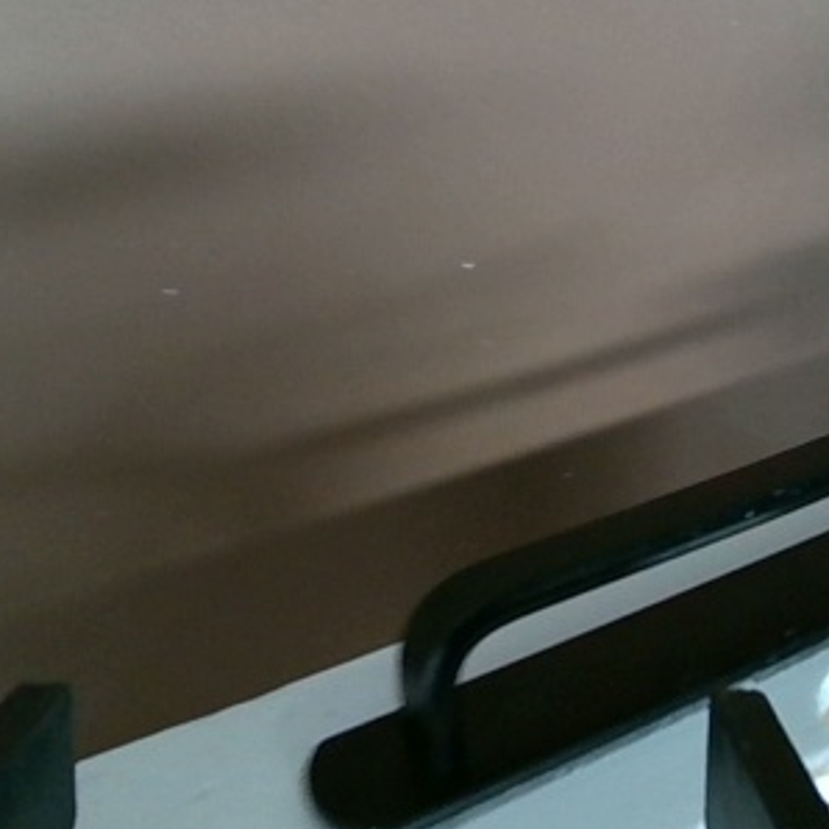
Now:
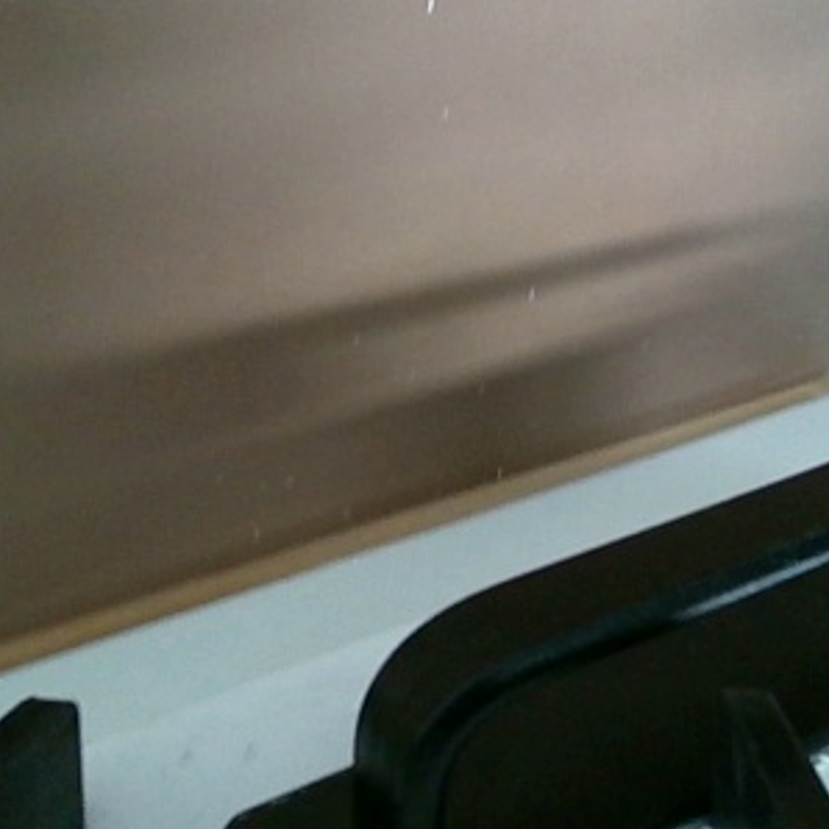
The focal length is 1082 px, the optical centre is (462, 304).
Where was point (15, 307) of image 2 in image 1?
[173, 506]
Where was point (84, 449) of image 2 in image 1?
[222, 613]
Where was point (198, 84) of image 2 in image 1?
[300, 334]
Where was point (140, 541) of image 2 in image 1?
[265, 687]
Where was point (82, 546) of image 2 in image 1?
[221, 692]
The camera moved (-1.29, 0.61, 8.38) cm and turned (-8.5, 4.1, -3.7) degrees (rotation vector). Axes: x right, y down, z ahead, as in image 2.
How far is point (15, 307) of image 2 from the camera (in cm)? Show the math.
Same point in image 1: (173, 506)
Lens distortion: small
Without the rotation = (173, 506) rotated by (8.5, -4.1, 3.7) degrees = (86, 324)
Disparity in x = 86 − 15 = 71 px
Pixels from centre = 86 − 462 = -376 px
Depth = (focal length × move right − pixels from centre × move ahead) / disparity = (1082 × (-1.29) − (-376) × 8.38) / 71 = (-1395.78 − (-3150.88)) / 71 = 1755.1 / 71 = 24.7 cm
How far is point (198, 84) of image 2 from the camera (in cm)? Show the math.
Same point in image 1: (300, 334)
Lens distortion: small
Without the rotation = (300, 334) rotated by (8.5, -4.1, 3.7) degrees = (222, 159)
Disparity in y = 159 − 84 = 75 px
Pixels from centre = 159 − 304 = -145 px
Depth = (focal length × move down − pixels from centre × move ahead) / disparity = (1082 × 0.61 − (-145) × 8.38) / 75 = (660.02 − (-1215.1)) / 75 = 1875.12 / 75 = 25.0 cm
